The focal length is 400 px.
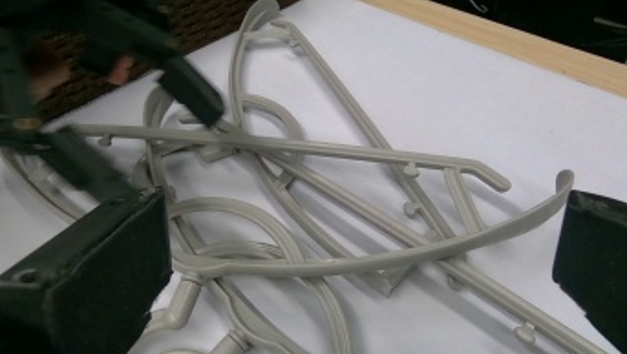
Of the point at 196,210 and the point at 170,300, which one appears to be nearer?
the point at 170,300

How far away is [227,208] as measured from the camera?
284mm

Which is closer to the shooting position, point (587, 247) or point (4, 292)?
point (4, 292)

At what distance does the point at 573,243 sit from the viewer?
0.081 m

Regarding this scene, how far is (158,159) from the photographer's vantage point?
1.041ft

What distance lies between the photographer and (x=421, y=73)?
38.0 cm

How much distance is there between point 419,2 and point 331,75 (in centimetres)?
24.9

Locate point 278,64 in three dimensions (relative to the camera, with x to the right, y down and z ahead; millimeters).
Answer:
(-35, -115, 405)

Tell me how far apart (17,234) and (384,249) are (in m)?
0.256

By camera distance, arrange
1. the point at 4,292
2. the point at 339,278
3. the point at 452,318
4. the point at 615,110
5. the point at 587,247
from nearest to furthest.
the point at 4,292, the point at 587,247, the point at 452,318, the point at 339,278, the point at 615,110

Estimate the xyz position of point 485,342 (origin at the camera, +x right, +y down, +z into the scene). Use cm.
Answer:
(9.3, 9.0, 21.4)

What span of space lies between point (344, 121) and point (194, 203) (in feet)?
0.462

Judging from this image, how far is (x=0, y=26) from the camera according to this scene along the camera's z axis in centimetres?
17.0

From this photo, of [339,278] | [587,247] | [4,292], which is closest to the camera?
[4,292]

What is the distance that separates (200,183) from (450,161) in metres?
0.188

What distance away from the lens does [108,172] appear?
0.168 metres

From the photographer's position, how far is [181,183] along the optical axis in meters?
0.304

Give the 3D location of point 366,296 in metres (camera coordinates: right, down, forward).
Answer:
(0.032, 0.071, 0.237)

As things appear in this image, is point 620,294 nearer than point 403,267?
Yes

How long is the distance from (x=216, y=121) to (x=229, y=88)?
157 millimetres

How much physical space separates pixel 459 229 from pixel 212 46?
32.0 cm

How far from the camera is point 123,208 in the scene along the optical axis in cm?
7.6

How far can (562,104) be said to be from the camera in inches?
13.27
